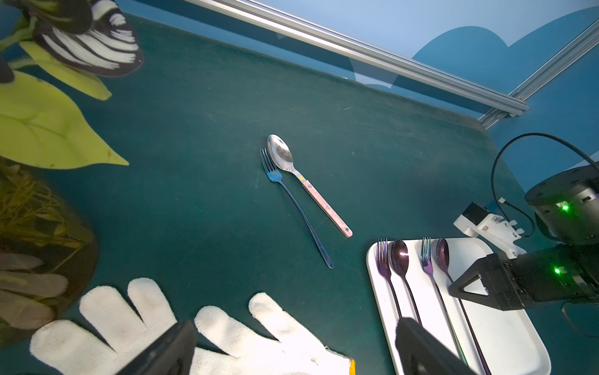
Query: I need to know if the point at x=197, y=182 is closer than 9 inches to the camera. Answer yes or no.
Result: No
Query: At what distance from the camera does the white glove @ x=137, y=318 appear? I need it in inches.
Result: 8.4 inches
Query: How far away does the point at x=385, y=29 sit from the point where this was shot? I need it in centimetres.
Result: 52.9 centimetres
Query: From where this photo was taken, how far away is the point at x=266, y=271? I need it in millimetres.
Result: 280 millimetres
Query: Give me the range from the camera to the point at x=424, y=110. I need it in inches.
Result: 24.0 inches
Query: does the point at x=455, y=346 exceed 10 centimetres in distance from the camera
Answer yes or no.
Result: Yes
